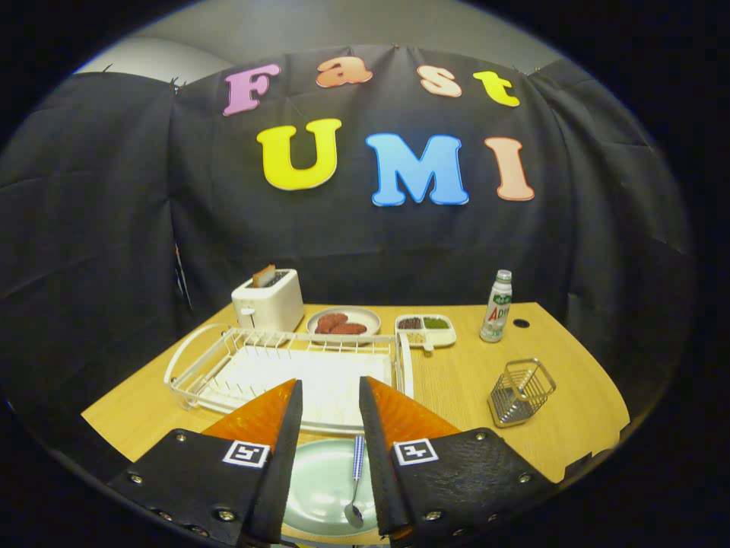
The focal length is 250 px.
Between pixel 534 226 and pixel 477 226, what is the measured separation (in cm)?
28.7

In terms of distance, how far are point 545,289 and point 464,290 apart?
0.440 m

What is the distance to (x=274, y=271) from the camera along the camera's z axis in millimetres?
655

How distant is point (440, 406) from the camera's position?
14.37 inches

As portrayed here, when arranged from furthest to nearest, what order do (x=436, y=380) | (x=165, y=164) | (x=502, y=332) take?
(x=165, y=164) → (x=502, y=332) → (x=436, y=380)

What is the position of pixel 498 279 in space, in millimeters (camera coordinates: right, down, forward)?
(315, 12, 526)

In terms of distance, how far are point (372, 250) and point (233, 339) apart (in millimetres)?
564

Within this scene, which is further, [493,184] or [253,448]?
[493,184]

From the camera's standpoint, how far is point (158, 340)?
694 mm

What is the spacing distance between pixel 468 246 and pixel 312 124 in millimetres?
769

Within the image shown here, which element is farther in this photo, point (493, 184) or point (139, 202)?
point (493, 184)

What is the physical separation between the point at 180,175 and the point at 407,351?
108.4 cm

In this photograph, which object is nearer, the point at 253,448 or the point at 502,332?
the point at 253,448

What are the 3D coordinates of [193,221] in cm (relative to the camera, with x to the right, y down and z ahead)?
(-66.8, -24.9, 79.8)

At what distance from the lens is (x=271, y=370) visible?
1.510 ft

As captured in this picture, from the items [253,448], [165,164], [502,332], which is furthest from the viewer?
[165,164]

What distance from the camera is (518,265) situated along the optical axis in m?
0.893

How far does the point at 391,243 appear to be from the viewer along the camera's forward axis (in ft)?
2.851

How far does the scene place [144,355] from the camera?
0.617 meters

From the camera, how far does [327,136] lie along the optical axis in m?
0.754

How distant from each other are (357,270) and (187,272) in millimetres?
711

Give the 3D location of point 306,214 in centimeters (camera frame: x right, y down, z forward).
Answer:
(-19.7, -24.0, 82.6)

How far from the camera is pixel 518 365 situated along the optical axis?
0.344 metres
